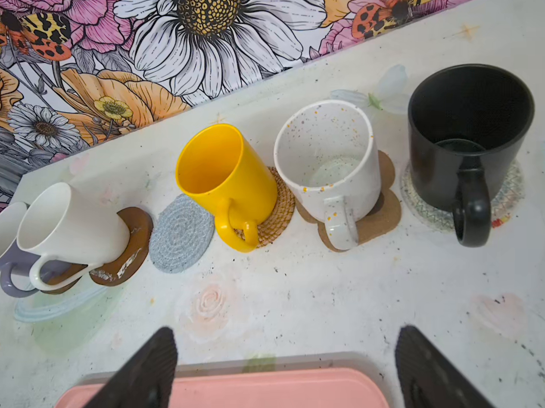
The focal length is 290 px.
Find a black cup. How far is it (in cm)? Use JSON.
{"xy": [470, 105], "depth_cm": 25.2}
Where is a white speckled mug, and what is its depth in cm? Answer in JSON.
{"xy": [326, 163], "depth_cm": 34.3}
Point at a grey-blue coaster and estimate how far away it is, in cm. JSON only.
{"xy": [183, 231], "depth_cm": 39.4}
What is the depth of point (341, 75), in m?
0.425
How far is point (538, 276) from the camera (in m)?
0.236
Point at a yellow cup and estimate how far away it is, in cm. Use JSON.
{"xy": [226, 182], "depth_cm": 27.4}
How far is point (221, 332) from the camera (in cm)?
31.5
